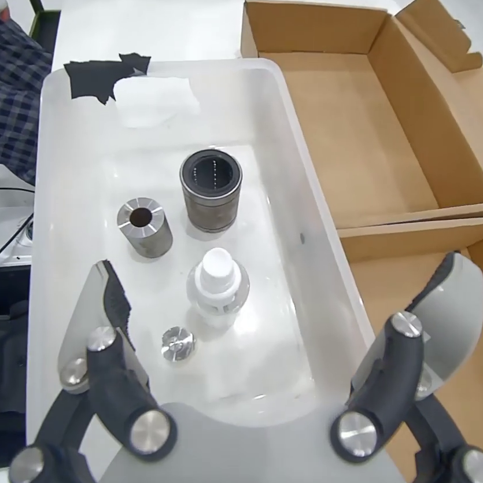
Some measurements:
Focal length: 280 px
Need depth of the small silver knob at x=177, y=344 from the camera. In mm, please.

Roughly 202 millimetres.

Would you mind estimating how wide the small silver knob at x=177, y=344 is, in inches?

0.9 inches

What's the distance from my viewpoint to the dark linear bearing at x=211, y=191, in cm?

Its depth is about 22.3 centimetres.

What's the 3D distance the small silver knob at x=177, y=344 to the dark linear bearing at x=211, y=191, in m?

Best guess: 0.119 metres.

